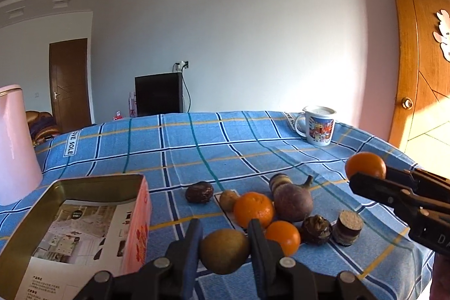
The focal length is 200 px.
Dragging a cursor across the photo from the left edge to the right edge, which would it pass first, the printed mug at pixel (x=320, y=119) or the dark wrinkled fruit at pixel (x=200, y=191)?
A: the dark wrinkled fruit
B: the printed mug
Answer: A
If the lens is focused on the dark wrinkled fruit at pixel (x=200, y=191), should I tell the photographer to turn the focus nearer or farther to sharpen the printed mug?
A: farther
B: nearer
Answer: A
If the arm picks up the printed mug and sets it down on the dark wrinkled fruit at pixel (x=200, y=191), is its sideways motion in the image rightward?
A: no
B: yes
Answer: A
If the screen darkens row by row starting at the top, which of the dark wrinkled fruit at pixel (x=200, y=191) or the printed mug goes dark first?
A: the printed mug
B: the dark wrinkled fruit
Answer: A
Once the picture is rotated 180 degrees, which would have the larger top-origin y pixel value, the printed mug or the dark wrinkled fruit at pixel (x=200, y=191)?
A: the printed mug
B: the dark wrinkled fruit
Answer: A
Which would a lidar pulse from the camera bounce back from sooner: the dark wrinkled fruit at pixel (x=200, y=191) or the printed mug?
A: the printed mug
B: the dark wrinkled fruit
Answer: B
